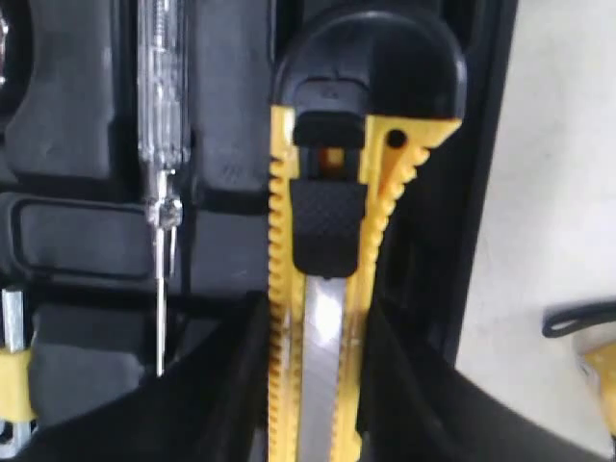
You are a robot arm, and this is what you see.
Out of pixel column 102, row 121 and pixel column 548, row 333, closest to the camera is pixel column 102, row 121.
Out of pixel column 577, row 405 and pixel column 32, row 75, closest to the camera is pixel column 32, row 75.
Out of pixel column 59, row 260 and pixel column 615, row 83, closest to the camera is pixel column 615, row 83.
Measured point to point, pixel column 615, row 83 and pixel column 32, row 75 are 151mm apart.
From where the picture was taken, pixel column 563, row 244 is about 142mm away.
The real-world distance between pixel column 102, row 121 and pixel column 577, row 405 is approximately 168mm.
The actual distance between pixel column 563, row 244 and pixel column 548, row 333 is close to 29mm.
